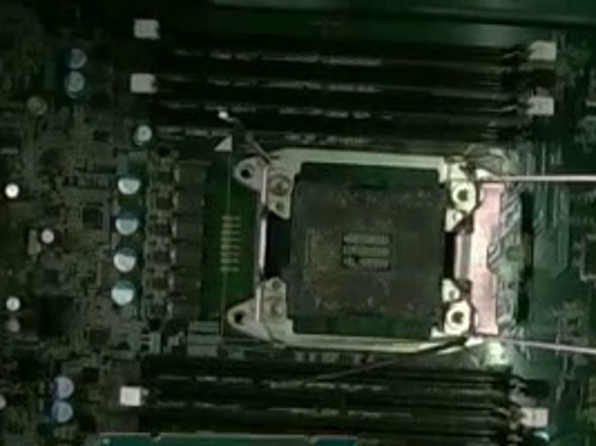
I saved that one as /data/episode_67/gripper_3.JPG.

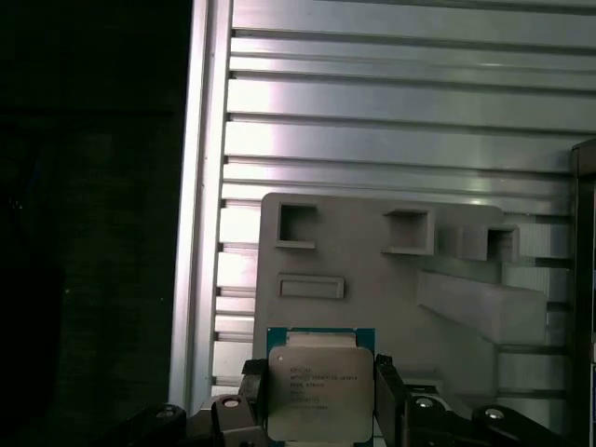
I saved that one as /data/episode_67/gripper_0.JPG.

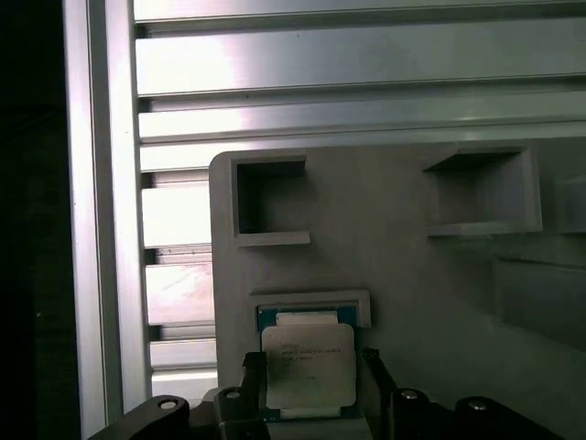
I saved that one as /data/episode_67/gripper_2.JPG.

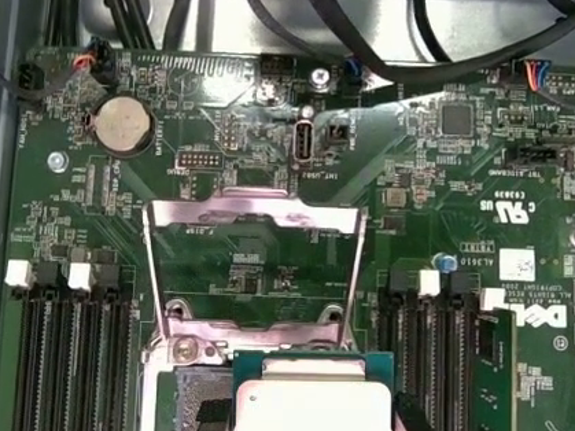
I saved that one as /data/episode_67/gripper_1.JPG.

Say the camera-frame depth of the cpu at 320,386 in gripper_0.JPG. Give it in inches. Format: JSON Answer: {"estimate_in": 5.8}
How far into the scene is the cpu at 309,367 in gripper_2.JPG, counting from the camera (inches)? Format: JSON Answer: {"estimate_in": 6.3}
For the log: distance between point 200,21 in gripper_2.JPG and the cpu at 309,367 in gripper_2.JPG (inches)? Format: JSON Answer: {"estimate_in": 7.2}
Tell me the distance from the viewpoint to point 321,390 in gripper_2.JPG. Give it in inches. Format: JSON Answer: {"estimate_in": 6.4}
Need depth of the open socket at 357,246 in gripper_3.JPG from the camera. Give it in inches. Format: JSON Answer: {"estimate_in": 13.6}
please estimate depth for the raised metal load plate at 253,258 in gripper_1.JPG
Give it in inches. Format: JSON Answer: {"estimate_in": 7.7}
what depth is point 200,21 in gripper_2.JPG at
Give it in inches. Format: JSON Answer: {"estimate_in": 7.6}
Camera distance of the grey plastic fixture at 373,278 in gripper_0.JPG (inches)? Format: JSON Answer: {"estimate_in": 12.9}
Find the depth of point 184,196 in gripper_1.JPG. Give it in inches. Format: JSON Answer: {"estimate_in": 7.8}
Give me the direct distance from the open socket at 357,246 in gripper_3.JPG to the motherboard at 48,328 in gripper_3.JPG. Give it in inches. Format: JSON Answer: {"estimate_in": 4.8}
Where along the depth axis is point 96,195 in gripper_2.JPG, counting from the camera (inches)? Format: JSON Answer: {"estimate_in": 7.4}
